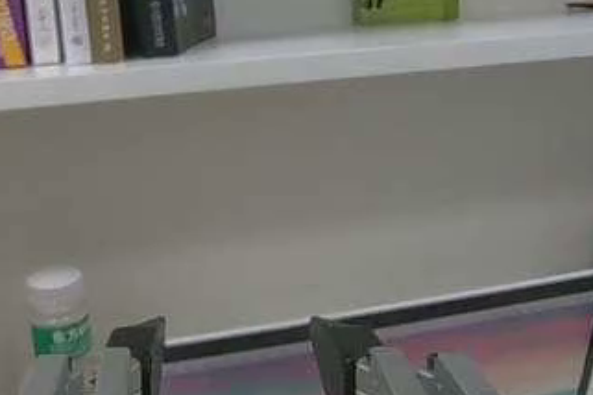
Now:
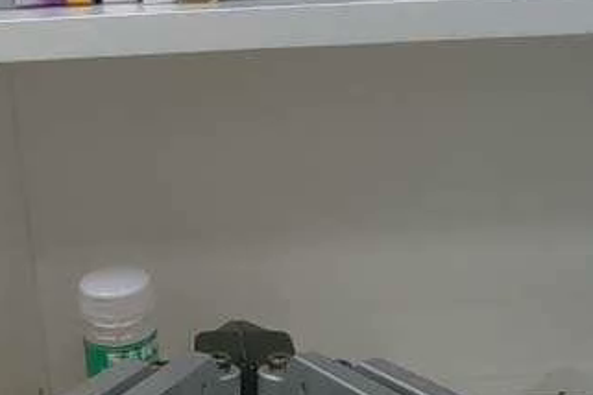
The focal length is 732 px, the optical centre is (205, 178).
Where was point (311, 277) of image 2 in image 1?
[196, 277]
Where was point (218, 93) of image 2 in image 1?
[112, 131]
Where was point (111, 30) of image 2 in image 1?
[53, 86]
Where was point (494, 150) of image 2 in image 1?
[330, 164]
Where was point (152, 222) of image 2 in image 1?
[61, 242]
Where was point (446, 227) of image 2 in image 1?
[299, 228]
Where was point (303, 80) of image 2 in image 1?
[180, 117]
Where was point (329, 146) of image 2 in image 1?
[203, 169]
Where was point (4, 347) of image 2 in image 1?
out of view
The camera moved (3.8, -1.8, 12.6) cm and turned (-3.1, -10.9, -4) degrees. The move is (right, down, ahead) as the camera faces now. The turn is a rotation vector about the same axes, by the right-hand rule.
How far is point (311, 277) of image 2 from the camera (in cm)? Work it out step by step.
In image 1: (196, 277)
Lens distortion: small
Without the rotation = (196, 277) rotated by (3.1, 10.9, 4) degrees = (331, 242)
Parallax in y = 242 − 277 = -35 px
Pixels from centre = 242 − 178 = 64 px
Depth = (focal length × move down − pixels from centre × move ahead) / parallax = (732 × (-1.8) − 64 × 12.6) / (-35) = (-1317.6 − 806.4) / (-35) = -2124 / (-35) = 60.7 cm
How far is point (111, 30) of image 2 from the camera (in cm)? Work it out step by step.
In image 1: (53, 86)
Lens distortion: small
Without the rotation = (53, 86) rotated by (3.1, 10.9, 4) degrees = (202, 42)
Parallax in x = 202 − 111 = 91 px
Pixels from centre = 202 − 205 = -3 px
Depth = (focal length × move right − pixels from centre × move ahead) / parallax = (732 × 3.8 − (-3) × 12.6) / 91 = (2781.6 − (-37.8)) / 91 = 2819.4 / 91 = 31.0 cm
